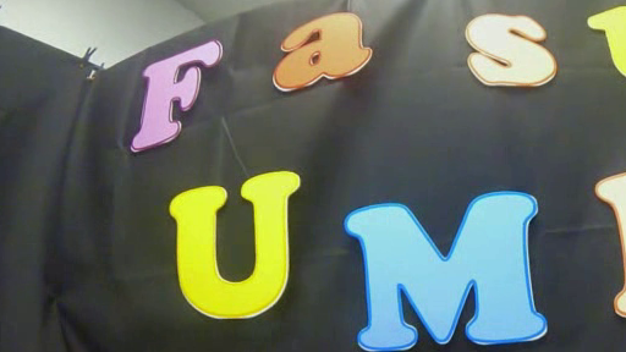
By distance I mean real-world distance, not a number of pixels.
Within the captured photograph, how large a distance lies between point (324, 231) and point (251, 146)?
289 mm

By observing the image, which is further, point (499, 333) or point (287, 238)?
point (287, 238)

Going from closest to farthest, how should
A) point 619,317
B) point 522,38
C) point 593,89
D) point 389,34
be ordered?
point 619,317, point 593,89, point 522,38, point 389,34

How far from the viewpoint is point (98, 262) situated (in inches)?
36.32

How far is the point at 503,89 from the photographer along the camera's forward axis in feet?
2.342

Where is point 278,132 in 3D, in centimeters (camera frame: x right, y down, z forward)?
(-7.9, -11.0, 86.5)

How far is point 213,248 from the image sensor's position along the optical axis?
82.4cm

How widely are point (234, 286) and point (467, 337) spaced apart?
1.584ft

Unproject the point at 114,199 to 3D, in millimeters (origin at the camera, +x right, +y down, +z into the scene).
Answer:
(-551, 28, 984)

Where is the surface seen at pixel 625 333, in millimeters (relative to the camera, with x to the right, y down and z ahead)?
(538, 285, 467)

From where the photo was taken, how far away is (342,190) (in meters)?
0.764

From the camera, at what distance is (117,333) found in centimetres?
84.3

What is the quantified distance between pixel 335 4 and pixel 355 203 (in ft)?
2.046

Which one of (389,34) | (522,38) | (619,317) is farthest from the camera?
(389,34)

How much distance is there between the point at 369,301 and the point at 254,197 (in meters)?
0.343

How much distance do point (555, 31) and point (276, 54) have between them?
0.648 m

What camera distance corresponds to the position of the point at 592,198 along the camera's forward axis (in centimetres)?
57.9

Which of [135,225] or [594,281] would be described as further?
[135,225]

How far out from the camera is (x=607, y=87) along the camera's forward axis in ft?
2.081

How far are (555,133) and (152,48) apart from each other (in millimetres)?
1237

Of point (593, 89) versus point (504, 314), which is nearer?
point (504, 314)

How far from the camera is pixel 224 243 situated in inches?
32.76

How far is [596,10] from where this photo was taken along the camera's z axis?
708 mm
